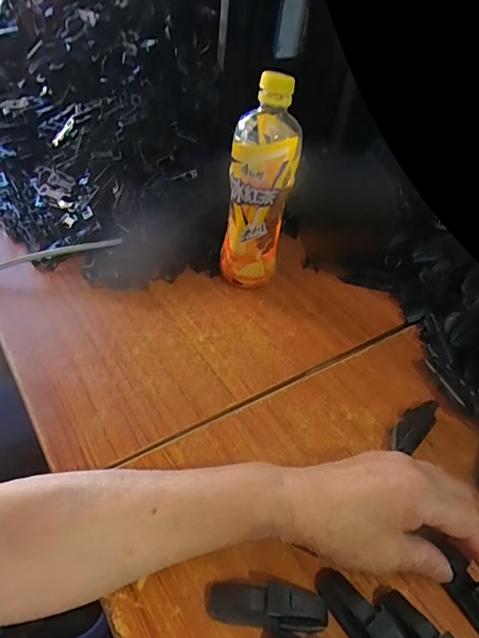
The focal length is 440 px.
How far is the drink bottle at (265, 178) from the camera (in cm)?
46.7
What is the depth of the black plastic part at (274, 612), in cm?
27.7
